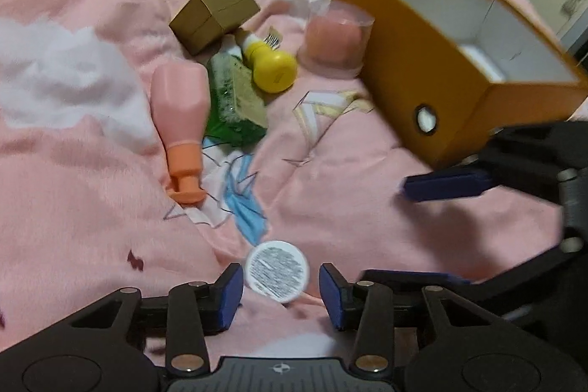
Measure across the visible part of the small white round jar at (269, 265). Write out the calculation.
Real span ~ 3.9 cm
Endpoints: (248, 256), (307, 283)
Apparent span = sqrt((307 - 248)**2 + (283 - 256)**2) = 65 px
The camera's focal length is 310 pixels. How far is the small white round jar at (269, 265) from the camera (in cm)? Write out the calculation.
Depth = focal length * real span / apparent span = 310 * 3.9 / 65 = 18.6 cm
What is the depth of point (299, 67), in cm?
27.1
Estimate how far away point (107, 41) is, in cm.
18.8
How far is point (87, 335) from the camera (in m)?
0.062
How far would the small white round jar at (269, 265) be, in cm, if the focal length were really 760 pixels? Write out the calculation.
Depth = focal length * real span / apparent span = 760 * 3.9 / 65 = 45.6 cm
